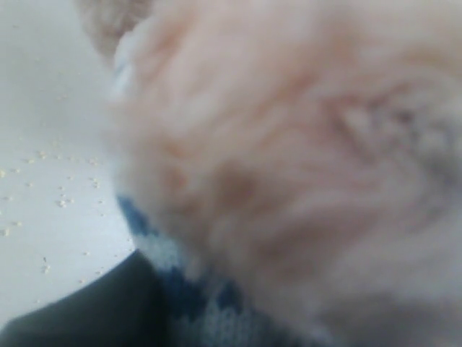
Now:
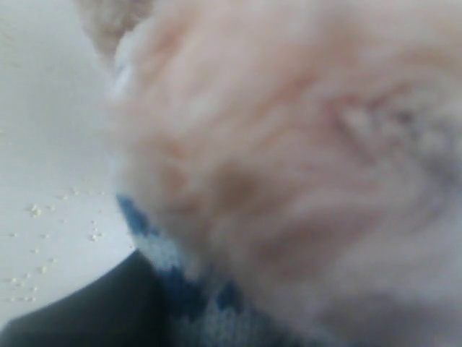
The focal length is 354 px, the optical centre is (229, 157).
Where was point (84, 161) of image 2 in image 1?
[52, 126]
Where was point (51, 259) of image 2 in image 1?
[16, 223]
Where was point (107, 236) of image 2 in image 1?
[77, 204]
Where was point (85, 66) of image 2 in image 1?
[54, 28]
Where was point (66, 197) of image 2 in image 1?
[32, 161]
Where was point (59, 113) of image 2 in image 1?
[25, 75]
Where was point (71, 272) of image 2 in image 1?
[38, 238]
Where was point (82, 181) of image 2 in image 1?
[50, 146]
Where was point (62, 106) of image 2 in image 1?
[29, 68]
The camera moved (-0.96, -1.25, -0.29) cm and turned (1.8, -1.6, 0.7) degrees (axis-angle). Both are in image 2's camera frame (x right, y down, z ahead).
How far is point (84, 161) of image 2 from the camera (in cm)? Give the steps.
Same point in image 1: (52, 126)
Lens distortion: small
Without the rotation = (52, 126) rotated by (-1.8, 1.6, -0.7) degrees = (64, 140)
Parallax in y = 140 - 161 = -21 px
Pixels from centre = 140 - 157 = -17 px
Depth = (focal length · move down - pixels from centre · move ahead) / parallax = (354 · (-1.25) - (-17) · (-0.29)) / (-21) = (-442.5 - 4.93) / (-21) = -447.43 / (-21) = 21.3 cm
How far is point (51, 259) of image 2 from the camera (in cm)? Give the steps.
Same point in image 1: (16, 223)
Lens distortion: small
Without the rotation = (16, 223) rotated by (-1.8, 1.6, -0.7) degrees = (29, 236)
Parallax in y = 236 - 259 = -23 px
Pixels from centre = 236 - 157 = 79 px
Depth = (focal length · move down - pixels from centre · move ahead) / parallax = (354 · (-1.25) - 79 · (-0.29)) / (-23) = (-442.5 - (-22.91)) / (-23) = -419.59 / (-23) = 18.2 cm
